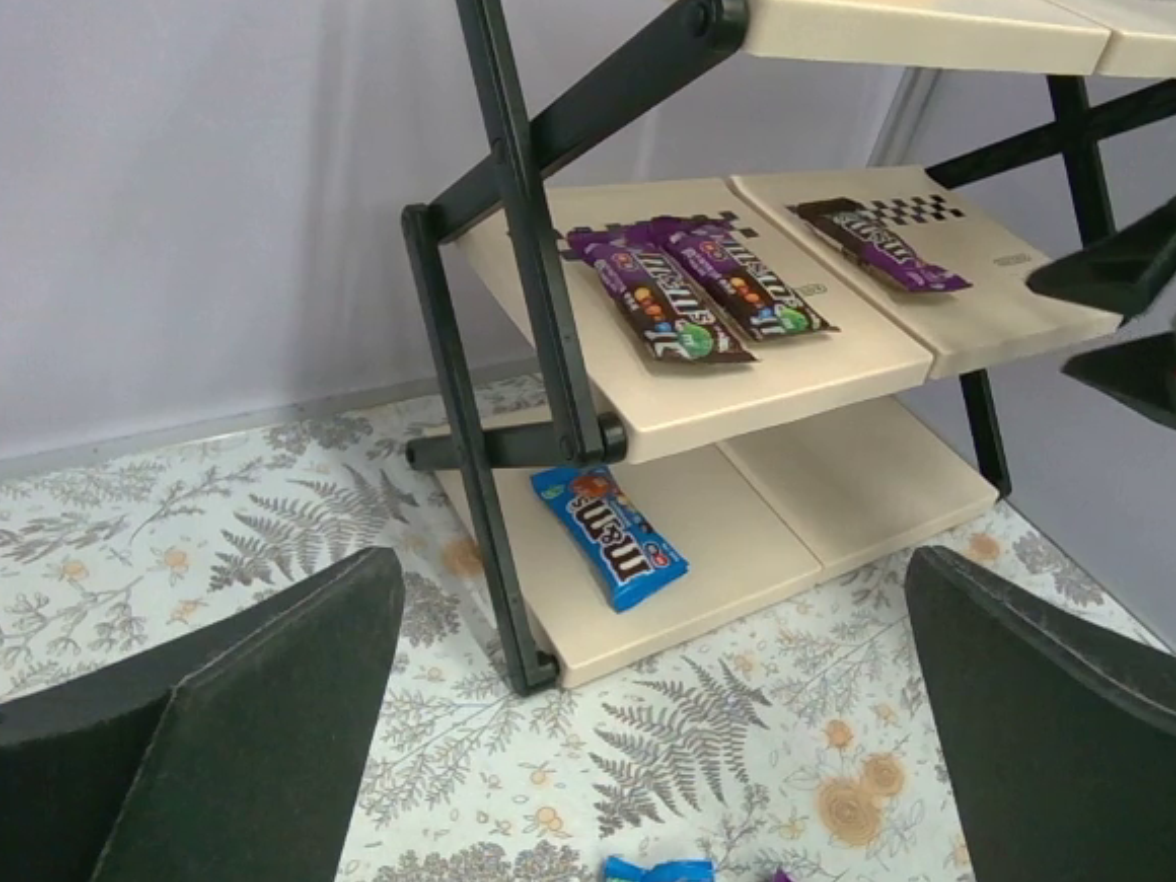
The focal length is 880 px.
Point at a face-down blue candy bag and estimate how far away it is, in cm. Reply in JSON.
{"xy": [639, 566], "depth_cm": 61.1}
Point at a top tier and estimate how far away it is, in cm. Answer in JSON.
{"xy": [1041, 11], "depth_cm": 41.7}
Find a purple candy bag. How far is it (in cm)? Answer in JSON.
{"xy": [836, 217], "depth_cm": 64.6}
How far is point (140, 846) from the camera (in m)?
0.075
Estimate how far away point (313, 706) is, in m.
0.110
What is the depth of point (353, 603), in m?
0.124
